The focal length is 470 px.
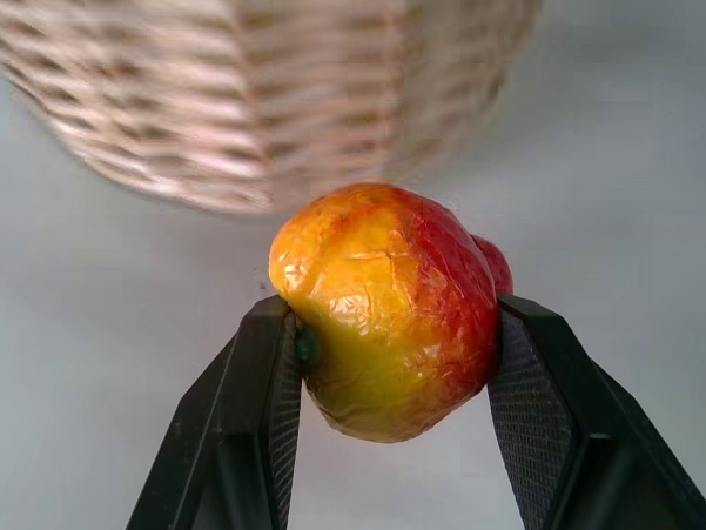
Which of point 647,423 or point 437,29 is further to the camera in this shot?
point 437,29

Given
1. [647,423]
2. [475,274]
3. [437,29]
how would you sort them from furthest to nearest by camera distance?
[437,29] → [475,274] → [647,423]

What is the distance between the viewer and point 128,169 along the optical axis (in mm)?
151

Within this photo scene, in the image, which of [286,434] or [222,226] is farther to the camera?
[222,226]

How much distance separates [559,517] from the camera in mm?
67

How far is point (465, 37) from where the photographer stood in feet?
0.423

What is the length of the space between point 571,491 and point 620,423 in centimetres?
1.2

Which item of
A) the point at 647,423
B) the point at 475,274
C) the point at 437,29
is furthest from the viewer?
the point at 437,29

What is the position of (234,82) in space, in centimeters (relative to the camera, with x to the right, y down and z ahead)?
(-3.0, -4.7, 11.9)

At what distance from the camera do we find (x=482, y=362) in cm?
8.4

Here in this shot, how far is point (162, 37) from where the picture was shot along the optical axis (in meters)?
0.108

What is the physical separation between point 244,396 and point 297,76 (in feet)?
0.285

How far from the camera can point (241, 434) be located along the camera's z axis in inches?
2.40

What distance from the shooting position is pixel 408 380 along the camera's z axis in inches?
3.17

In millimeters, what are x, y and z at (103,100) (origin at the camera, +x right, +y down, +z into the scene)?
(-70, -47, 130)

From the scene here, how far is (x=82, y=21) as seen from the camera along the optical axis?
0.365 feet

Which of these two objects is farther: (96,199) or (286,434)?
(96,199)

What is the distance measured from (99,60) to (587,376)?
5.21 inches

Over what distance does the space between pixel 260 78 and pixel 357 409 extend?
0.280ft

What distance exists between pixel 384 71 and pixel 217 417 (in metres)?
0.101

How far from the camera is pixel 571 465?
6.3 cm

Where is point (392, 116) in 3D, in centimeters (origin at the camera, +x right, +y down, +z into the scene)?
(1.2, -4.5, 14.2)

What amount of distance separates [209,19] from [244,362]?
80mm
